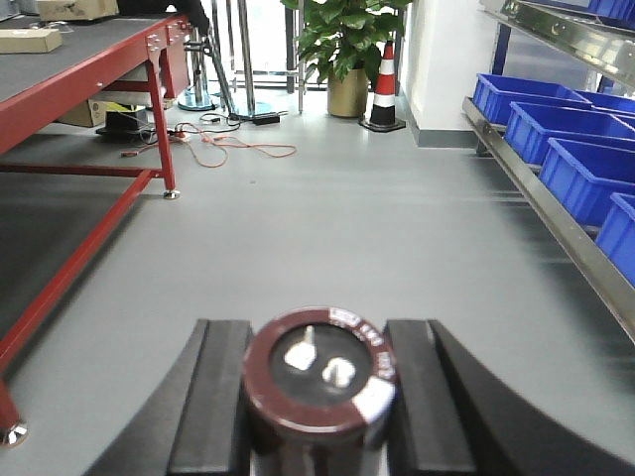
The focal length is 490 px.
Q: Check whether the distance from the camera to the shelf at 557,214 is below 0.8 meters.
A: no
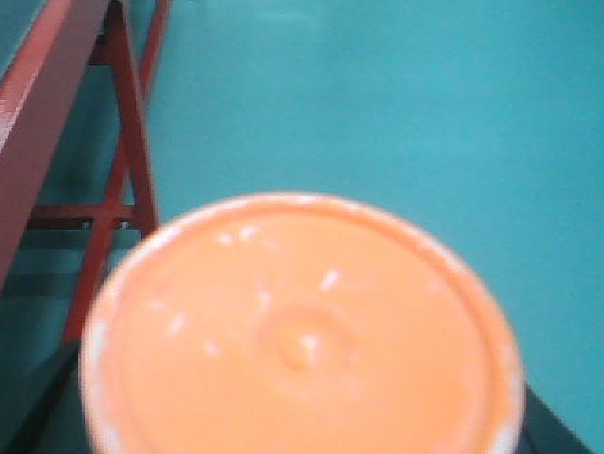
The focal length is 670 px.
Q: Check whether the distance from the camera to point 331,15 is below 1 meter.
A: no
